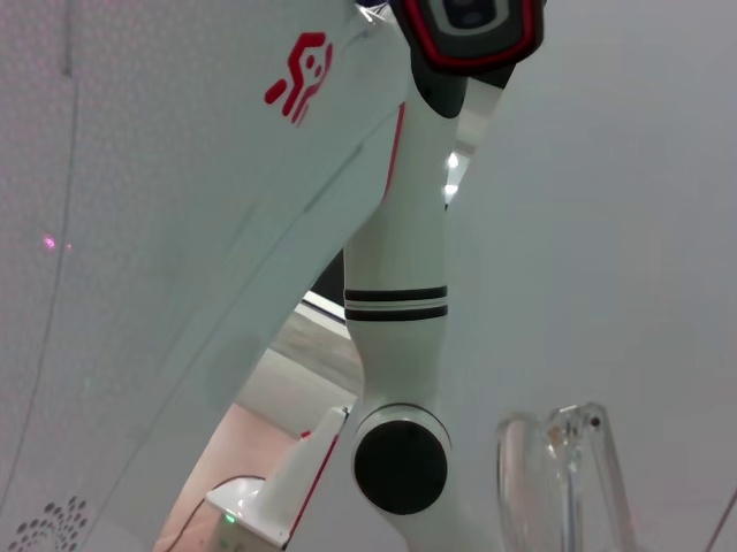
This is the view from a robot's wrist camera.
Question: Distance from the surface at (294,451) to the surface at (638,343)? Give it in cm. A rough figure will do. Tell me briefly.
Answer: Just about 141 cm.

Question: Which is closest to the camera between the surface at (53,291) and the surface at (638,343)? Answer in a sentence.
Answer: The surface at (53,291) is nearer.

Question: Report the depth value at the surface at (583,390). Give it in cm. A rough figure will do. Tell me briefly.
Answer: 72 cm from the camera.

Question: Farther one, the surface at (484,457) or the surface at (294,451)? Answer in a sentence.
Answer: My answer is the surface at (294,451).

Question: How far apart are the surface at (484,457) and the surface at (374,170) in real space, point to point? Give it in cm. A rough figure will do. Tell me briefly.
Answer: Best guess: 48 cm.

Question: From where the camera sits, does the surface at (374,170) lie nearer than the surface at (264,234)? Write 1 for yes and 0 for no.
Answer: 0

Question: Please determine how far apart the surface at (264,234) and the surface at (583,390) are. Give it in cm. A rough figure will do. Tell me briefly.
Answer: About 54 cm.

